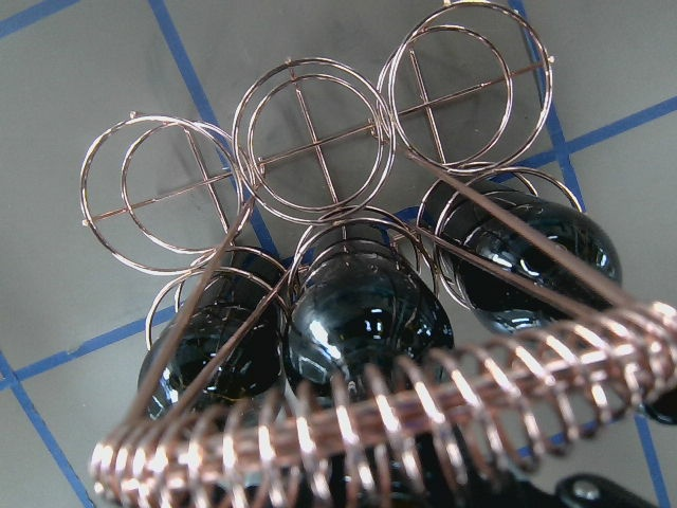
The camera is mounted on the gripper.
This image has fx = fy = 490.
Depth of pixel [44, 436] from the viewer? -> Approximately 42.2 cm
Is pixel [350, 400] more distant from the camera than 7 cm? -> Yes
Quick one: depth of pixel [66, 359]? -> Approximately 40.7 cm
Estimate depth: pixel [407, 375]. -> Approximately 14.9 cm
